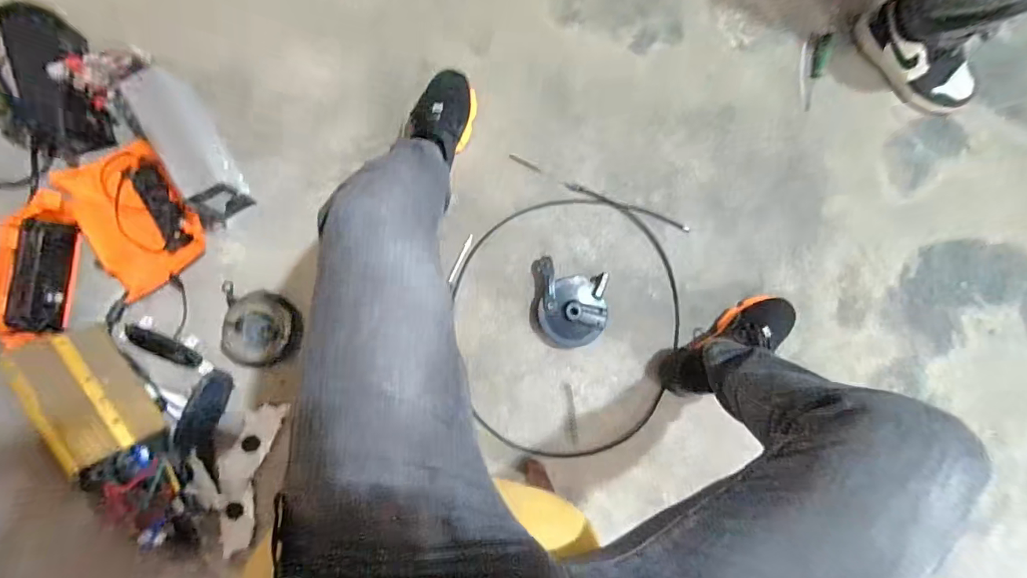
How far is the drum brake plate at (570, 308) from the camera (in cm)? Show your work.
Edge pixels: (550, 257), (550, 344)
Real span ≈ 15.9 cm
Span in the image = 344 - 257 = 87 px
Focal length ≈ 440 px
Distance = focal length × real span / span in the image = 440 × 15.9 / 87 = 80.4 cm
